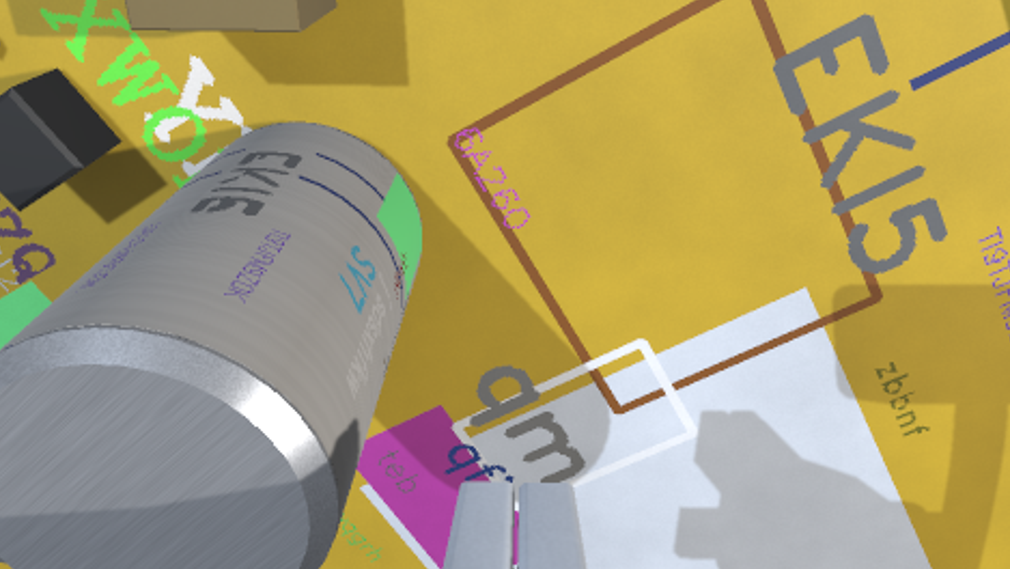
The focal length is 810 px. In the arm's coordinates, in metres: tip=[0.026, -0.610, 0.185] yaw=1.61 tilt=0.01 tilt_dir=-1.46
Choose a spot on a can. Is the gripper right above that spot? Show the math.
Can: at (199, 389)
Going straight down, the gripper lands at: (527, 220)
Offset right in the picture ≈ -0.049 m
Offset up in the picture ≈ 0.021 m (as if seen from straight overhead; perspective puts the point's pixel below the landing spot)
Picture right, in the arm's axes = (cos(yaw), sin(yaw)) = (cos(1.61), sin(1.61)) = (-0.039, 0.999)
Picture up, in the arm's axes = (-sin(yaw), cos(yaw)) = (-0.999, -0.039)
Move = offset right * picture right + offset up * picture up = -0.049 * (-0.039, 0.999) + 0.021 * (-0.999, -0.039) = (-0.019, -0.050) m
New position = tip + move = (0.026, -0.610) + (-0.019, -0.050) = (0.007, -0.660) m
Length of the move = sqrt((-0.019)^2 + (-0.050)^2) = 0.053 m
Lined up (within 0.02 m)? 0.053 >= 0.02, so no
